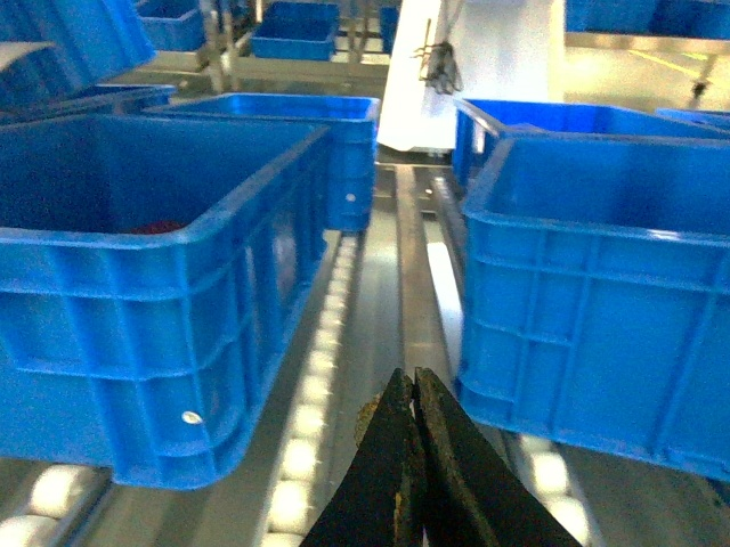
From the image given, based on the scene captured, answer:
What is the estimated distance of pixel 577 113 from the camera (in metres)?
0.974

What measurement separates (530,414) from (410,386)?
0.258m

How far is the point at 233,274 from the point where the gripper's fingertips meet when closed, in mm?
191

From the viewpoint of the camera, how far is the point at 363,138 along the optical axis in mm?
635

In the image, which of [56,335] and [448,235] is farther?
[448,235]

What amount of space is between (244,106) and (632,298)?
90.5 centimetres

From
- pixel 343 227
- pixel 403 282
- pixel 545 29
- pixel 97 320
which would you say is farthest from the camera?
pixel 545 29

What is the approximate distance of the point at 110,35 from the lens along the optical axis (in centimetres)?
79.0

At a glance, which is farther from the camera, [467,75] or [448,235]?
[467,75]

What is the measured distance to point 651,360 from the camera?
0.904 feet

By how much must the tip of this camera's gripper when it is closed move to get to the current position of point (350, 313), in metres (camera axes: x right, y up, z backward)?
(-0.038, -0.013, -0.430)

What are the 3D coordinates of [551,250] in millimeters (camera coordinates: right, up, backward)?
(99, 19, -260)

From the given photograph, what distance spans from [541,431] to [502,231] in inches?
5.71

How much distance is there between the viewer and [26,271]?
21.6 centimetres

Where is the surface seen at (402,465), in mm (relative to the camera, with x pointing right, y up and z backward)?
(4, -28, -72)

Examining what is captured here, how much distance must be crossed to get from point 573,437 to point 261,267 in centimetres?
24.4

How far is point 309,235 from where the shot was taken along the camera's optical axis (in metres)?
0.522

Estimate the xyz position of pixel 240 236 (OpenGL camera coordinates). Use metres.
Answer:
(-0.080, 0.028, -0.272)

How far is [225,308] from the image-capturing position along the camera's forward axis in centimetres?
26.3

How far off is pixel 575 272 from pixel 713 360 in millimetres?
98

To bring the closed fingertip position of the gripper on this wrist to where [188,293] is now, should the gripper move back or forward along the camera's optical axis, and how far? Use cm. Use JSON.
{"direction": "forward", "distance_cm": 12.1}

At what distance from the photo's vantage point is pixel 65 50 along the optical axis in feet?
2.295

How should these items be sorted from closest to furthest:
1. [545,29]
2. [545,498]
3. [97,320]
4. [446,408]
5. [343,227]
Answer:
[446,408] → [97,320] → [545,498] → [343,227] → [545,29]

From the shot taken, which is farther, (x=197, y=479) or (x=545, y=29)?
(x=545, y=29)

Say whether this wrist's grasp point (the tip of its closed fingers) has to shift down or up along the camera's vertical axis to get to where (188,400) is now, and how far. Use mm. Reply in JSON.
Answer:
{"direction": "down", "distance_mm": 43}

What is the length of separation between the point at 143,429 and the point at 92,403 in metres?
0.031

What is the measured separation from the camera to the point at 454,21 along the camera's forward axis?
3.807ft
